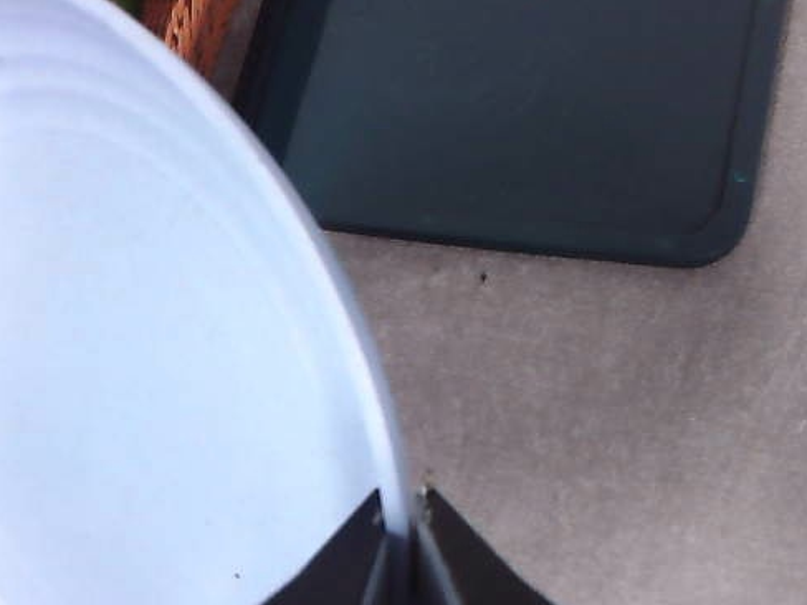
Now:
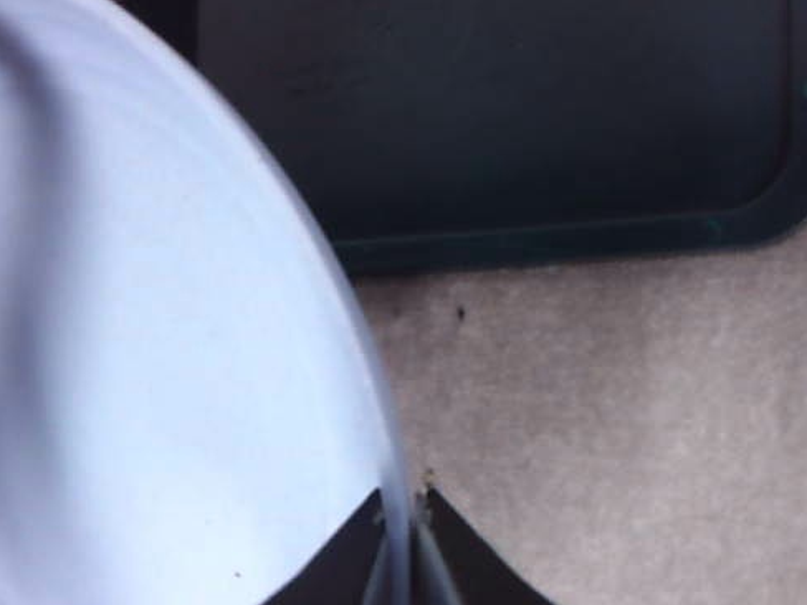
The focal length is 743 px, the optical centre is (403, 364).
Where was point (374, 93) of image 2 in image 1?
[455, 122]
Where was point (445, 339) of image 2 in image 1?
[469, 293]
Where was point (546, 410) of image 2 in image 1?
[530, 350]
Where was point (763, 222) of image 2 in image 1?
[695, 249]
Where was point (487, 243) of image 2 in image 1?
[513, 232]
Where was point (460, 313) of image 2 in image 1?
[483, 276]
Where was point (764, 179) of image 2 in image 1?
[700, 224]
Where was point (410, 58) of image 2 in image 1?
[486, 106]
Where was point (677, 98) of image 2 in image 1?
[656, 166]
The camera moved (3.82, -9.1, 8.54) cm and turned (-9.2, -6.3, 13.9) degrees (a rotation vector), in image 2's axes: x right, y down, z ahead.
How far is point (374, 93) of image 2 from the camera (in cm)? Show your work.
Match in image 1: (455, 122)
Lens distortion: small
Without the rotation = (455, 122) rotated by (9.2, 6.3, -13.9) degrees = (464, -37)
Disparity in y = -37 - 93 = -130 px
Pixels from centre = -37 - 364 = -401 px
Depth = (focal length × move down - pixels from centre × move ahead) / disparity = (743 × (-9.1) - (-401) × 8.54) / (-130) = (-6761.3 - (-3424.54)) / (-130) = -3336.76 / (-130) = 25.7 cm
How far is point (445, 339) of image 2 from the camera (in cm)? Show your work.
Match in image 1: (469, 293)
Lens distortion: small
Without the rotation = (469, 293) rotated by (9.2, 6.3, -13.9) degrees = (520, 144)
Disparity in y = 144 - 339 = -195 px
Pixels from centre = 144 - 364 = -220 px
Depth = (focal length × move down - pixels from centre × move ahead) / disparity = (743 × (-9.1) - (-220) × 8.54) / (-195) = (-6761.3 - (-1878.8)) / (-195) = -4882.5 / (-195) = 25.0 cm
